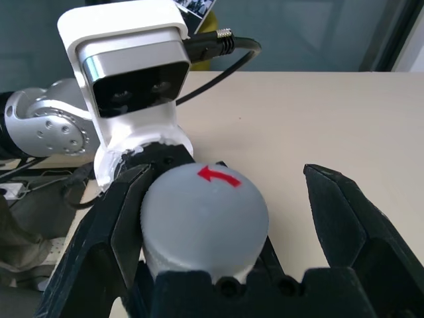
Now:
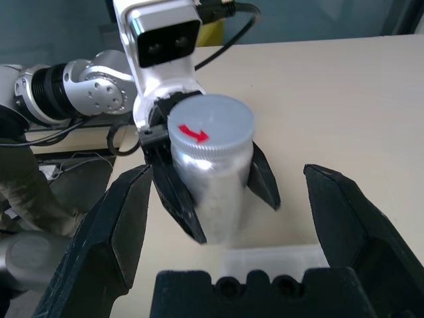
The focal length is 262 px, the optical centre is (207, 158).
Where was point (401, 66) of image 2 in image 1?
[390, 103]
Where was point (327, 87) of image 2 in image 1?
[318, 121]
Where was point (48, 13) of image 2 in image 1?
[26, 23]
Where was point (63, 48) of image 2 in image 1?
[40, 60]
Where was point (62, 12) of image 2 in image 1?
[41, 22]
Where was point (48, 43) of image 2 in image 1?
[24, 53]
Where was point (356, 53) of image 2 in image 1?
[344, 86]
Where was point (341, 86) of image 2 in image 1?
[332, 120]
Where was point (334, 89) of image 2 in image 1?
[325, 124]
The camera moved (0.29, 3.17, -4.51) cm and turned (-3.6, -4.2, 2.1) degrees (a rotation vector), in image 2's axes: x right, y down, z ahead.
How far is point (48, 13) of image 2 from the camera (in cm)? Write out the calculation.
In image 1: (26, 23)
Lens distortion: small
Corrected for the turn = (26, 23) rotated by (3.6, 4.2, -2.1) degrees = (43, 15)
Disparity in x = 43 - 48 = -5 px, too small to triangulate
Estimated depth ≈ 106.1 cm
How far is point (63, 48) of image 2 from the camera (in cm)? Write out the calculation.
In image 1: (40, 60)
Lens distortion: small
Corrected for the turn = (40, 60) rotated by (3.6, 4.2, -2.1) degrees = (59, 51)
Disparity in x = 59 - 63 = -4 px, too small to triangulate
Estimated depth ≈ 115.0 cm
